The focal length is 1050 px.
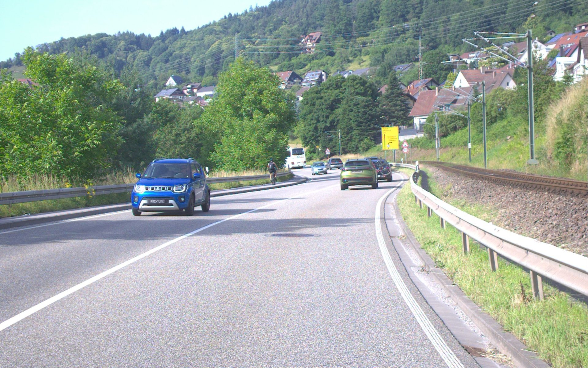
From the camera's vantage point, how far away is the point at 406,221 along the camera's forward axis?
2358 centimetres

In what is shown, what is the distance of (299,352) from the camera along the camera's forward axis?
8162 millimetres

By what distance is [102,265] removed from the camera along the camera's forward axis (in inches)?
563

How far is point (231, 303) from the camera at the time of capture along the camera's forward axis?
35.3 feet

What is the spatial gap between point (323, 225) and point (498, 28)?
121 feet

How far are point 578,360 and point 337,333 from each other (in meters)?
2.36

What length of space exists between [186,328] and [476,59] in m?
50.6

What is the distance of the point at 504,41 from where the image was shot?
2217 inches

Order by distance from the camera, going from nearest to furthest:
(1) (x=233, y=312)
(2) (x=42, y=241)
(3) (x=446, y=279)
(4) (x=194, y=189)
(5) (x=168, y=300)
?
(1) (x=233, y=312), (5) (x=168, y=300), (3) (x=446, y=279), (2) (x=42, y=241), (4) (x=194, y=189)

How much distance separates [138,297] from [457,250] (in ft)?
18.7

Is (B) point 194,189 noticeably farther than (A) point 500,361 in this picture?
Yes

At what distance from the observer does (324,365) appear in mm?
7657

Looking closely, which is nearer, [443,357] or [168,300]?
[443,357]

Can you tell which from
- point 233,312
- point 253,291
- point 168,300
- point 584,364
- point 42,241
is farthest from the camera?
point 42,241

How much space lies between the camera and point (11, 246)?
16.8 m

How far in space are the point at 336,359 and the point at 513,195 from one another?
53.4ft

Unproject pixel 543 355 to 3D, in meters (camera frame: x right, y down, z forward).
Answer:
(1.86, 1.29, 7.77)

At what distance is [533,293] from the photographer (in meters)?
10.2

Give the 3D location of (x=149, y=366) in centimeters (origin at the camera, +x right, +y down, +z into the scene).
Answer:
(-102, 134, 757)

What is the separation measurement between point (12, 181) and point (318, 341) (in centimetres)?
2303

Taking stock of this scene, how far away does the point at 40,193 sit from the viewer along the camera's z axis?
29.7m

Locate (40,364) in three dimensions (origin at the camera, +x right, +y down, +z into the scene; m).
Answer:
(-1.79, 1.30, 7.50)

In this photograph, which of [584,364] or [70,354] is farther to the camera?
[70,354]
